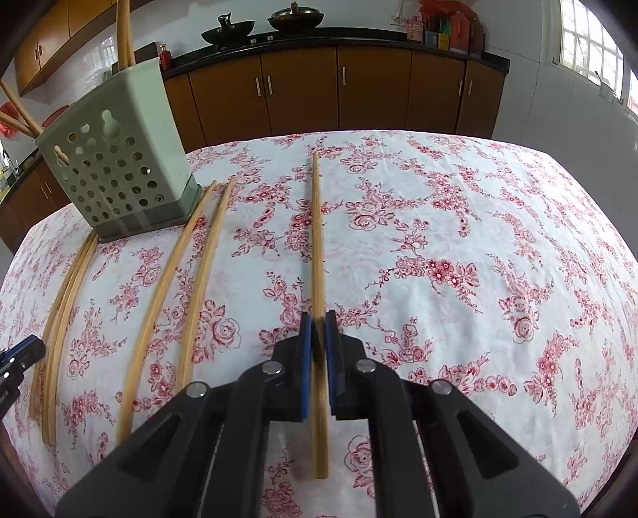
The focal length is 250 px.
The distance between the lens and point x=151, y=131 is 12.5 cm.
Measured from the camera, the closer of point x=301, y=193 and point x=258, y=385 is point x=258, y=385.
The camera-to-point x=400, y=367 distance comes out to 11.0 cm.
